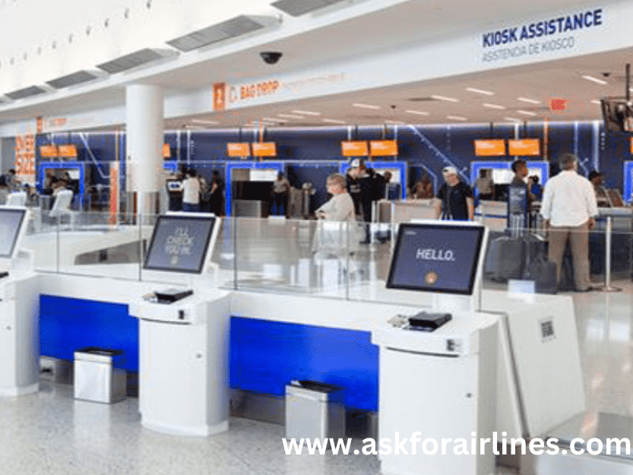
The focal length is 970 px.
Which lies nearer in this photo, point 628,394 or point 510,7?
point 628,394

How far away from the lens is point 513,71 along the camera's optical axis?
44.4 feet

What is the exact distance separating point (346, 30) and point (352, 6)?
42.6 inches

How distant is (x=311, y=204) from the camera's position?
103 feet

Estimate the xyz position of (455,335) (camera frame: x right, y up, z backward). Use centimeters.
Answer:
(68, -48, -475)

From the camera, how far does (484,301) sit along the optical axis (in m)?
5.37

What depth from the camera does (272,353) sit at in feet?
21.0

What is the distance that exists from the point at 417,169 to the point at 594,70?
595 inches

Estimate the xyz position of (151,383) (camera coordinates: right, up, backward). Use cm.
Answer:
(-101, -90, -594)

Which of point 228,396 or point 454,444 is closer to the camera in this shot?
point 454,444

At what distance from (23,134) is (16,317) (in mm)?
29412

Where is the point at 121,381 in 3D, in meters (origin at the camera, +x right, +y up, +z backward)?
(-1.38, -1.02, -6.85)

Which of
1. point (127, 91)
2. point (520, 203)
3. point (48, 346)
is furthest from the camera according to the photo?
point (127, 91)

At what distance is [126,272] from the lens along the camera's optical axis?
746 centimetres

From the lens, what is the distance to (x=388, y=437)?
495 cm

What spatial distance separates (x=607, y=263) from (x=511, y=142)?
22146mm

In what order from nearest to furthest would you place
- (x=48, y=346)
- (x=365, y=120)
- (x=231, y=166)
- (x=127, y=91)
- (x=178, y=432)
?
(x=178, y=432) < (x=48, y=346) < (x=127, y=91) < (x=365, y=120) < (x=231, y=166)

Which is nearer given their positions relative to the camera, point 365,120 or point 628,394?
point 628,394

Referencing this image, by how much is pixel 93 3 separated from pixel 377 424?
18.5 meters

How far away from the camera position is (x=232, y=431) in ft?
19.7

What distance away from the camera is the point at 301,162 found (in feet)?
107

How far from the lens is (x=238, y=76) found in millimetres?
19177

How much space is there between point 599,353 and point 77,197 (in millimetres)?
17372
